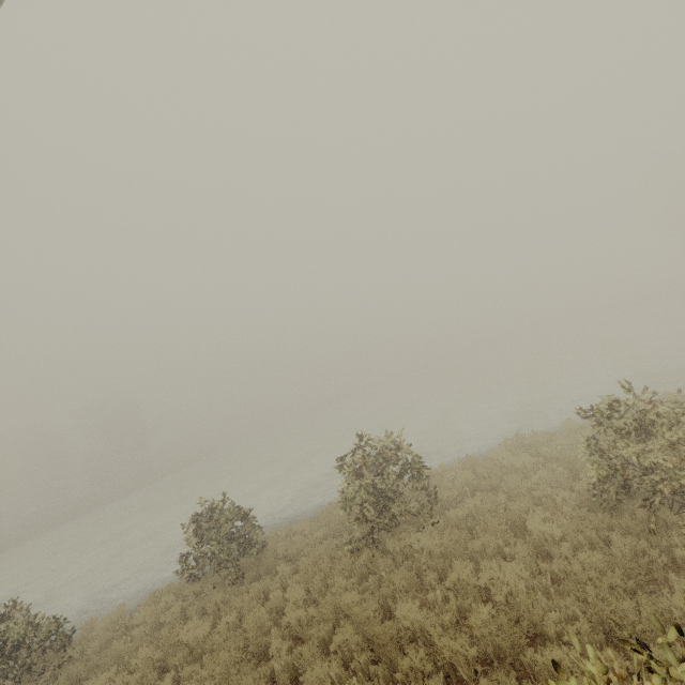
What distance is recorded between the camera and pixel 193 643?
25.1ft

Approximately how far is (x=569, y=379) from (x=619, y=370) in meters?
2.68

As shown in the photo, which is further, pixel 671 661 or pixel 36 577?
pixel 36 577

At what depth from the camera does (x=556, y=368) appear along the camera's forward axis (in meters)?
26.6

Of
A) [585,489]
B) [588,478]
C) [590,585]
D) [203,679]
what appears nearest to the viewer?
[590,585]

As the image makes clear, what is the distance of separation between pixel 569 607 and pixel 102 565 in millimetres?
21850

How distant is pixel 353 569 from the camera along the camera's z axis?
840 cm

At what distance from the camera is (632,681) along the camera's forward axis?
264 cm

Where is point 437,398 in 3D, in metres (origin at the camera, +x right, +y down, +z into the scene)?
(9.13, 5.41, 33.00)

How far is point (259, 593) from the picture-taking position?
356 inches

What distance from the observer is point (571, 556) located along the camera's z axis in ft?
21.2

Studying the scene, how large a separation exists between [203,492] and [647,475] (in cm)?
2877

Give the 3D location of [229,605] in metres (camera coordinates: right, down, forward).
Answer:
(-2.92, 6.80, 8.87)

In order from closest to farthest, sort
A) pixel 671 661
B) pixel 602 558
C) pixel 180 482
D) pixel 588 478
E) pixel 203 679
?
pixel 671 661, pixel 602 558, pixel 203 679, pixel 588 478, pixel 180 482

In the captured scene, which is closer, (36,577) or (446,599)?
(446,599)

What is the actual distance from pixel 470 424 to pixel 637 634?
14.7 m

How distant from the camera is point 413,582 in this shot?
747cm

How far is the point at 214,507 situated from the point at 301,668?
545cm

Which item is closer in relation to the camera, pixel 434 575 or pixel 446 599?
pixel 446 599

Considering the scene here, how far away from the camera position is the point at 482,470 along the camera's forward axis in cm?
1125

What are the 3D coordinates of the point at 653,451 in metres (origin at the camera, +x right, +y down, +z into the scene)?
(5.38, 1.88, 5.93)
